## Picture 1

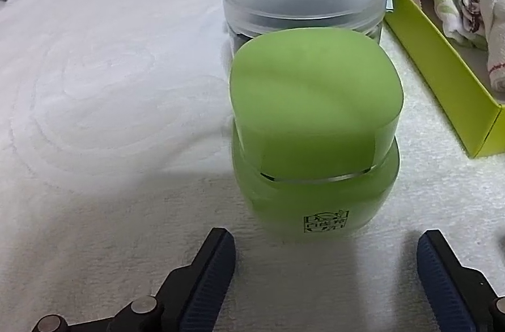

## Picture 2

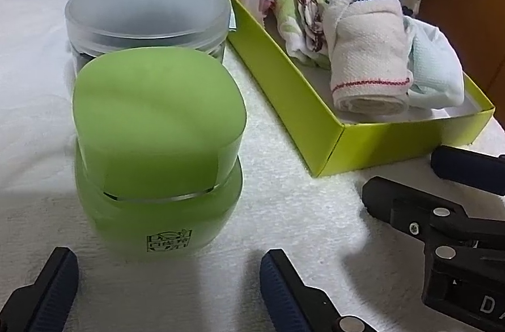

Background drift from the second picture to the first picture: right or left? right
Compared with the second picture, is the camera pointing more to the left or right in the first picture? left
